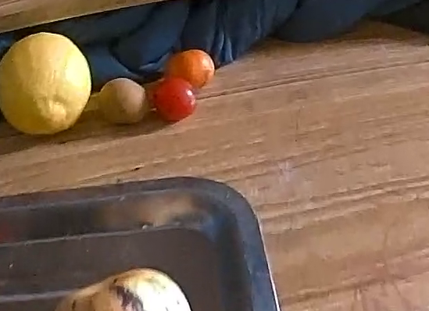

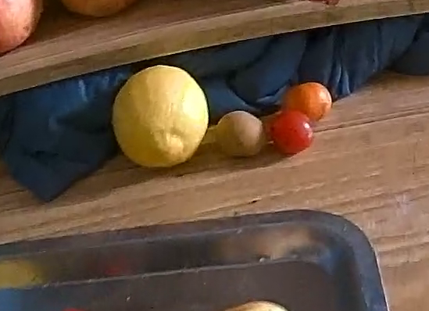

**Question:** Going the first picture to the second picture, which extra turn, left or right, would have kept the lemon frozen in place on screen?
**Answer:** Right

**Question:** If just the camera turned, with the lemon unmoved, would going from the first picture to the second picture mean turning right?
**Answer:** No

